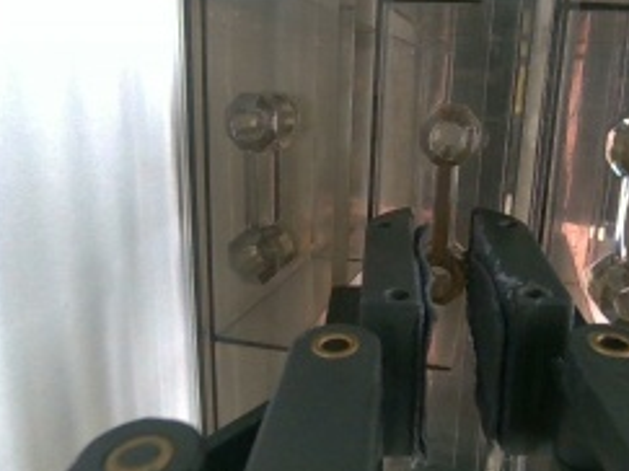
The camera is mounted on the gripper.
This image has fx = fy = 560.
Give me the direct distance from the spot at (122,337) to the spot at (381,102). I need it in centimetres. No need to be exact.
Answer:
~6 cm
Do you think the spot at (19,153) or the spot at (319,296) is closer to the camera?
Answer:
The spot at (19,153)
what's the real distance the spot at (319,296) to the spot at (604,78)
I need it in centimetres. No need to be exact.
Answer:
~7 cm
